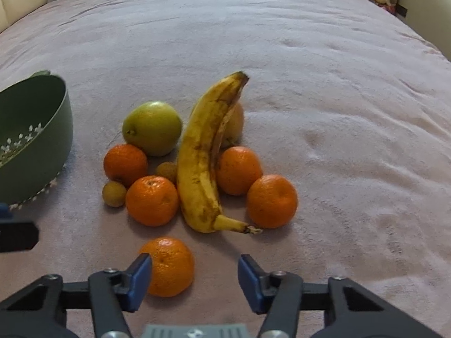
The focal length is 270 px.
Scanning this photo from top to bottom, which do you reach first, the orange seen at (271, 199) or the green colander?
Options: the orange | the green colander
the green colander

After mirroring the image top-to-bottom, which would appear higher, the orange seen at (271, 199) or the green colander?
Options: the green colander | the orange
the orange

Of the orange seen at (271, 199) or the green colander, which would a right-moving sweep hit last?
Options: the green colander | the orange
the orange

Which side edge of the image does the orange seen at (271, 199) manage to be nearer to than the banana, left or right?
Options: left | right
right

Placing a thin print of this photo face down on a lightbox and looking down through the paper, which side would the green colander appear on: right or left?
Options: right | left
right

Moving straight at a fixed speed, which of the green colander or the orange seen at (271, 199) would take the camera more seconds to touch?
Options: the green colander | the orange
the green colander

